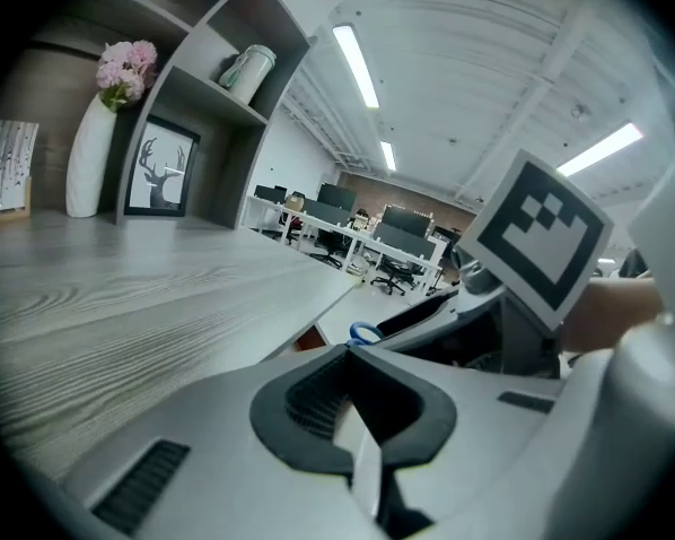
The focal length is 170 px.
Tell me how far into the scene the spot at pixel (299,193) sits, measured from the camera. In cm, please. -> 368.5
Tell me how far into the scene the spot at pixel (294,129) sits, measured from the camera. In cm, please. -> 300.2
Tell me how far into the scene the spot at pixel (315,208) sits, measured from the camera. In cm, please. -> 248.0
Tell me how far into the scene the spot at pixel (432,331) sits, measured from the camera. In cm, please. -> 8.4
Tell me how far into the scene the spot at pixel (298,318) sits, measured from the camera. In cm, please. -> 15.9
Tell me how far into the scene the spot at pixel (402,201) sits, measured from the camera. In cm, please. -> 431.5
